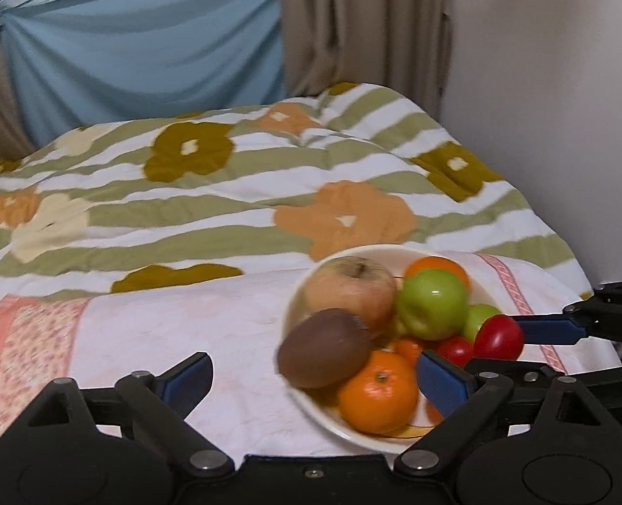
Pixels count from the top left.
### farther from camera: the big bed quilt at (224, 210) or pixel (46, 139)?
The more distant is pixel (46, 139).

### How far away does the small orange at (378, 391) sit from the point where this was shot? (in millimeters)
Looks like 213 millimeters.

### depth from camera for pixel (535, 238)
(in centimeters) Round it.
About 61 centimeters.

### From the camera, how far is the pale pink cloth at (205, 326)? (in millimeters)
Roughly 307 millimeters.

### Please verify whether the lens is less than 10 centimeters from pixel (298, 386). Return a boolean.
False

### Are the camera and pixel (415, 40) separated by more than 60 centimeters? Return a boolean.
True

